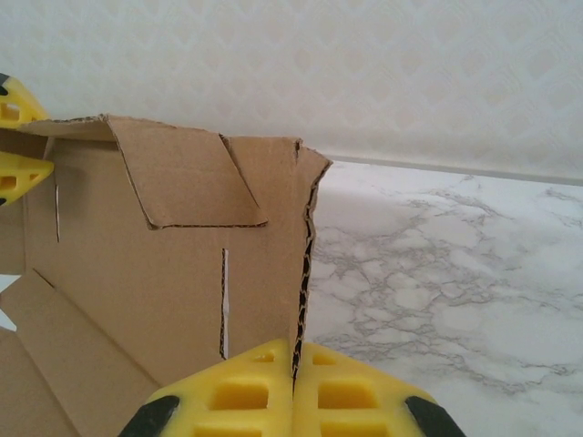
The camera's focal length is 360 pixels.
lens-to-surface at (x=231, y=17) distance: 16.8 inches
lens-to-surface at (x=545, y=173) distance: 17.4 inches
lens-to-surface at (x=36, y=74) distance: 23.3 inches
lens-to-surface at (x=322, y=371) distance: 2.9 inches
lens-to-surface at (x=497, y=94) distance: 15.7 inches
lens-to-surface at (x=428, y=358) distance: 11.1 inches
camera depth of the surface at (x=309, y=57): 17.1 inches
